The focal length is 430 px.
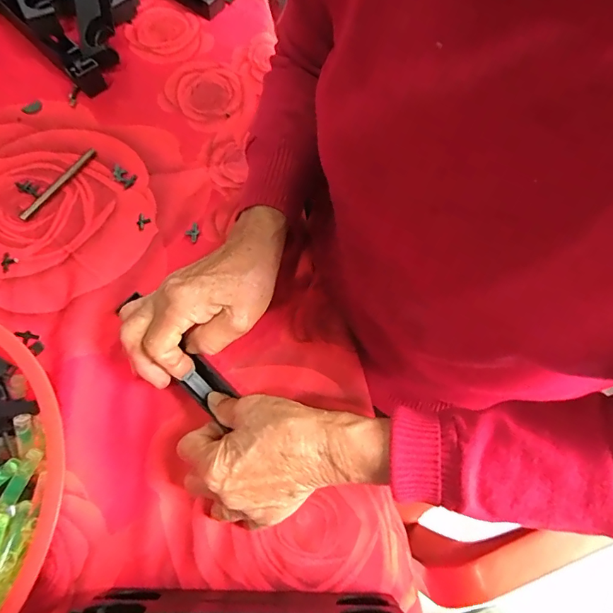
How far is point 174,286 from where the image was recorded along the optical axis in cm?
28.9

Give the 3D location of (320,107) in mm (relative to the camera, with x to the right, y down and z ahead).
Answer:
(9, -123, 269)

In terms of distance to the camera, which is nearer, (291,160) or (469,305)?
(469,305)

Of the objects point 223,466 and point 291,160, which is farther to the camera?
point 291,160

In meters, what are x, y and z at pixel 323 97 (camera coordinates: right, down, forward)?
(0.010, -0.125, 0.259)

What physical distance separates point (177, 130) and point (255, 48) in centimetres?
14.8

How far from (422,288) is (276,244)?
0.12 meters

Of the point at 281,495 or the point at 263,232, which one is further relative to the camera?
the point at 263,232

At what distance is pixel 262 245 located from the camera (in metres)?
0.32

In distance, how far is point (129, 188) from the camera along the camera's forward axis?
0.43 metres

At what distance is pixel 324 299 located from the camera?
38.1 centimetres

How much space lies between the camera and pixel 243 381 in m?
0.36

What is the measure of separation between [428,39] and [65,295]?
336 mm

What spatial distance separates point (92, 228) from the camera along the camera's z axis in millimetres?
406

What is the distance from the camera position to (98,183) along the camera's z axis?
1.444 feet

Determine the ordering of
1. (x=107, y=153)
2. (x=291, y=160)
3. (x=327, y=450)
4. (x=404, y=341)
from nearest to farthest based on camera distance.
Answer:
(x=327, y=450) → (x=404, y=341) → (x=291, y=160) → (x=107, y=153)

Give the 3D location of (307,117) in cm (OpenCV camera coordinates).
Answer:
(0.1, -15.4, 35.2)

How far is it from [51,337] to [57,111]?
0.27 m

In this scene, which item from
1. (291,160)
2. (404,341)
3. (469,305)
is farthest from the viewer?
(291,160)

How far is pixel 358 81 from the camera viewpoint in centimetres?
22.6

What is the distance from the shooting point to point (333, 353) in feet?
1.20

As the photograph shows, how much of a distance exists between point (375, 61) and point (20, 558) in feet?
1.10

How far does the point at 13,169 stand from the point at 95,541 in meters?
0.36
